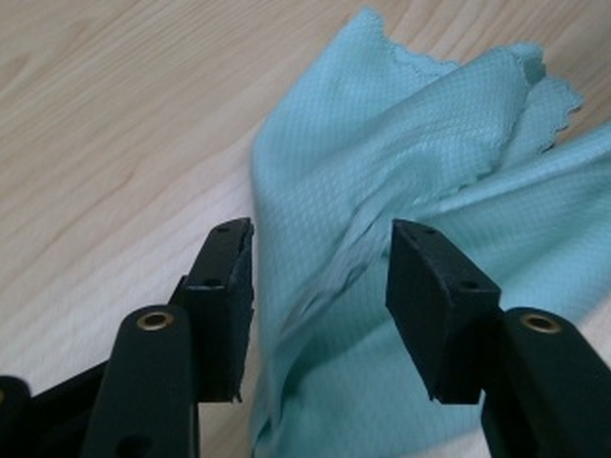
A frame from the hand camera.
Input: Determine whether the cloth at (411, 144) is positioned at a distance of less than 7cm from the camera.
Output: nope
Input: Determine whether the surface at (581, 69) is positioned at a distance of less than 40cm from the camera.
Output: yep
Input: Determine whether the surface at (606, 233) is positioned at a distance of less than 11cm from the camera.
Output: nope
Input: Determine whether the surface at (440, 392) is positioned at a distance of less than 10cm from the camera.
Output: yep
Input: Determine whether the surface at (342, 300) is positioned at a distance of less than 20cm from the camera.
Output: yep
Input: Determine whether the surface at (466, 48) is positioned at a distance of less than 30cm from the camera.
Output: yep
